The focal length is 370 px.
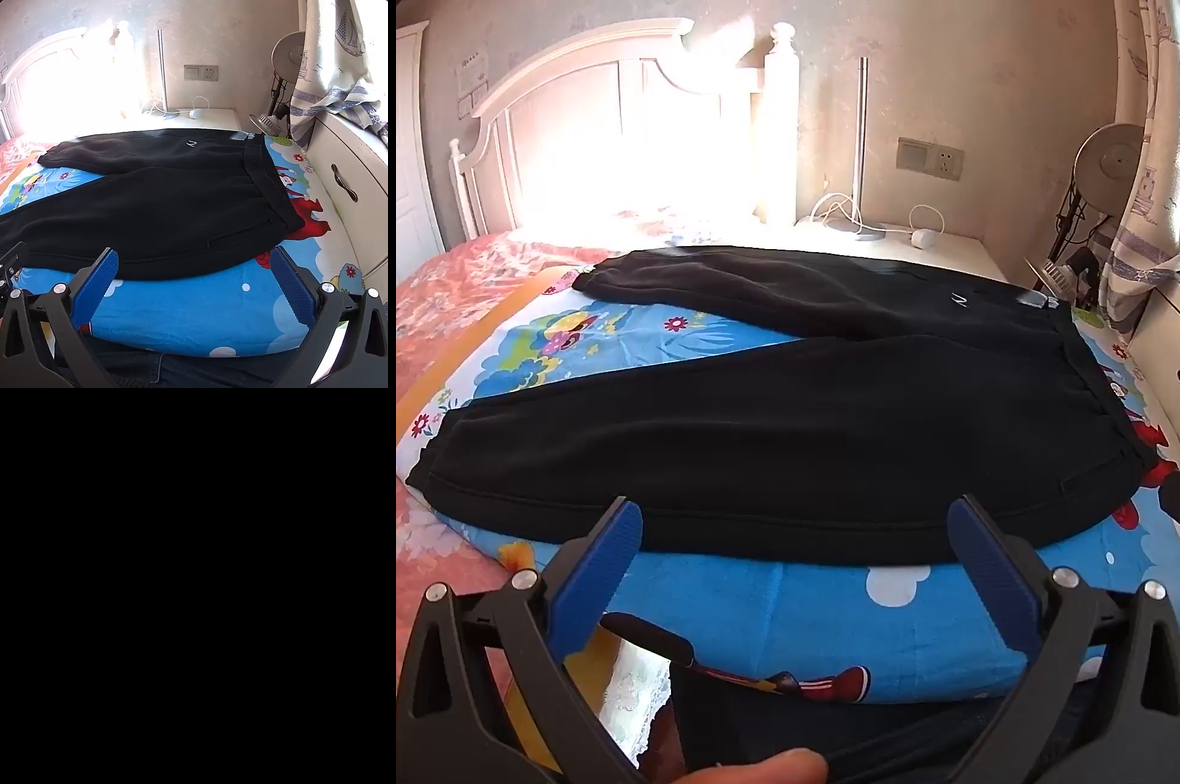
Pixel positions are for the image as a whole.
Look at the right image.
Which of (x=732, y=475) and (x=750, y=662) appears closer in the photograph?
(x=750, y=662)

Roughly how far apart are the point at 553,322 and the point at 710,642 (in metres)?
0.553

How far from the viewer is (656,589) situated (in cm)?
23.0

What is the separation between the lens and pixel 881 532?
258 mm

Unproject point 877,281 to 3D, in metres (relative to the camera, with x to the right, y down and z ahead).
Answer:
(0.136, -0.168, 0.537)

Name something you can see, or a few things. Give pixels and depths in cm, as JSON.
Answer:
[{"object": "white headboard", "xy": [574, 121], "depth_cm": 81.1}, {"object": "blue cartoon-print cloth", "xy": [858, 609], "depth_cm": 22.3}]

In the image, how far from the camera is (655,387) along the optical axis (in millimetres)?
380

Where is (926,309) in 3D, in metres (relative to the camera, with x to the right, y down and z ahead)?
(0.190, -0.115, 0.480)

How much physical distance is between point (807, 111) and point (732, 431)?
0.902 metres

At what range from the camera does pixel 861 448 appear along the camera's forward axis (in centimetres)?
30.7

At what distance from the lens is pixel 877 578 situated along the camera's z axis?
0.240 m

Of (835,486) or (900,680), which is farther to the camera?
(835,486)

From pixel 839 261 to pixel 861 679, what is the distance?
1.887 ft

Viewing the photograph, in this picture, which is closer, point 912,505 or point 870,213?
point 912,505

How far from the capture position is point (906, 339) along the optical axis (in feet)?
1.286

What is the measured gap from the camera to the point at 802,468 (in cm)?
29.6

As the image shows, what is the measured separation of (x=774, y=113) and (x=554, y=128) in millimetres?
777

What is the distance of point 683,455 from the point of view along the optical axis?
0.307 metres
